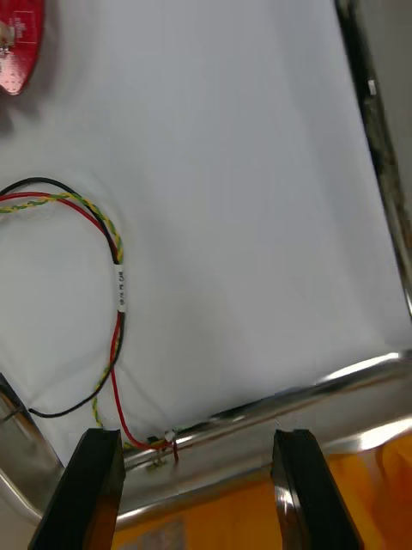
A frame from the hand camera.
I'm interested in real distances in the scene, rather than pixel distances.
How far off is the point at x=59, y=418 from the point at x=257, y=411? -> They're about 11.2 cm apart.
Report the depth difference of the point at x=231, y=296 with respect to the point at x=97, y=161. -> The point at x=231, y=296 is 2.2 cm farther back.
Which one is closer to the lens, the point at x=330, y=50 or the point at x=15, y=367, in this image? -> That's the point at x=330, y=50.
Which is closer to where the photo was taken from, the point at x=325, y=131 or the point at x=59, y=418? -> The point at x=325, y=131 is in front.
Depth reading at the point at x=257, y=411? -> It's 18.9 cm away.
